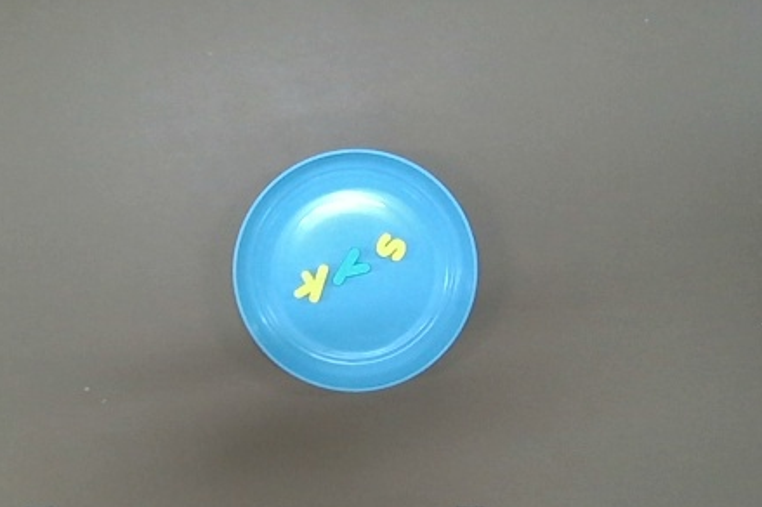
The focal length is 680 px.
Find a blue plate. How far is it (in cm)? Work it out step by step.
Location: (354, 254)
Opposite edges: (233, 269), (478, 269)
Apparent size = 478 − 233 = 245 px
Real size ≈ 19.8 cm
Depth = focal length × real size / apparent size = 680 × 19.8 / 245 = 55.0 cm
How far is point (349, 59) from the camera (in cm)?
55.1
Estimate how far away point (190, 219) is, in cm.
56.5
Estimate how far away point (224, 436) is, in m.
0.58
